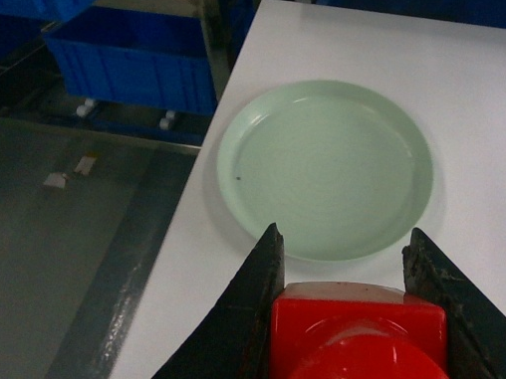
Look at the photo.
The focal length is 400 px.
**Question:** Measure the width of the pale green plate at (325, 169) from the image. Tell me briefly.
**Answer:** It's about 17.8 centimetres across.

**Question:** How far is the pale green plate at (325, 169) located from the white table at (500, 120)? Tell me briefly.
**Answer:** 18.4 centimetres

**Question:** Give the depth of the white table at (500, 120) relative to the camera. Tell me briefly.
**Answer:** It's about 39.1 centimetres away.

